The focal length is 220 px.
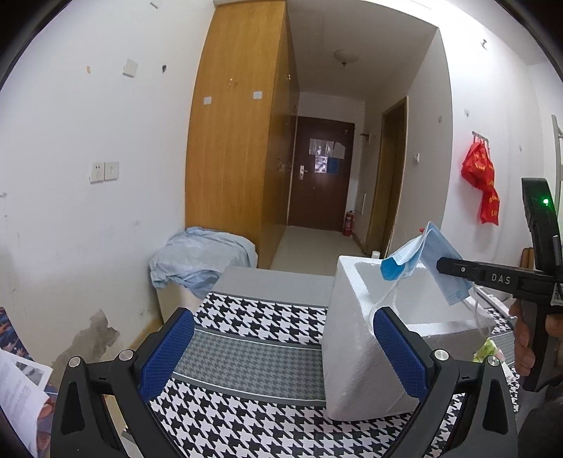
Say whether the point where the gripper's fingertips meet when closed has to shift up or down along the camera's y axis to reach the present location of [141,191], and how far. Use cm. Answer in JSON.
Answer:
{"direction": "up", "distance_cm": 32.7}

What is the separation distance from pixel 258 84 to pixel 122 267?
4.559 ft

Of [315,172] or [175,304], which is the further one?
[315,172]

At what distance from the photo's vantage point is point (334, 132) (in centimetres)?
344.0

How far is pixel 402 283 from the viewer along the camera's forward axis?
0.980 feet

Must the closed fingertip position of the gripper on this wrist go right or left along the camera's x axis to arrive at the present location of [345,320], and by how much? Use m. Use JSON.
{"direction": "right", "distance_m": 0.070}

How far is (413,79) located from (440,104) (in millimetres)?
667

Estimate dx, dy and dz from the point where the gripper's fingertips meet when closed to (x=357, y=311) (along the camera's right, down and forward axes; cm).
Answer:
(7.2, 3.0, 6.4)

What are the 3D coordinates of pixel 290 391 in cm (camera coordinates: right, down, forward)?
(1.1, 20.4, 25.4)

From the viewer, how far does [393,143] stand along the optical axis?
7.701ft

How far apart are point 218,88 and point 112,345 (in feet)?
5.658

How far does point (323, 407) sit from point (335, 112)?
4.149 m

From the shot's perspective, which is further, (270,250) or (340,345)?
(270,250)

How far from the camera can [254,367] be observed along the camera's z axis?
29.0cm

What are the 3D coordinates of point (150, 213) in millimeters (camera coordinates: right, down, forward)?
(-775, -185, 1087)

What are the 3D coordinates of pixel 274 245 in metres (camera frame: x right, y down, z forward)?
(-0.100, -0.004, 2.436)

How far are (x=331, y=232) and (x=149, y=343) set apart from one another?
398.2 centimetres

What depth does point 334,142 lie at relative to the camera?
3503 millimetres

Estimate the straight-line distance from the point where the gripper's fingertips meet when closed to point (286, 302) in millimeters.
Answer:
351

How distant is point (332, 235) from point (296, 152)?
161.3 cm

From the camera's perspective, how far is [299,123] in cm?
345.5

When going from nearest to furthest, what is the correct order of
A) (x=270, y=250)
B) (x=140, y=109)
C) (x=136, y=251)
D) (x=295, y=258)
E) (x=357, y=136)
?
1. (x=140, y=109)
2. (x=136, y=251)
3. (x=270, y=250)
4. (x=295, y=258)
5. (x=357, y=136)

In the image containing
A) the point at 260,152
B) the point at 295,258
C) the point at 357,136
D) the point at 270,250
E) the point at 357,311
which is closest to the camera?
the point at 357,311

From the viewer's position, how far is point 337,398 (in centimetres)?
19.1

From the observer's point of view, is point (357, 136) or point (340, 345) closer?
point (340, 345)

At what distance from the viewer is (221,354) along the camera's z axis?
0.307 metres

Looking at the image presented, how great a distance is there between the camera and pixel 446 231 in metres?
1.231
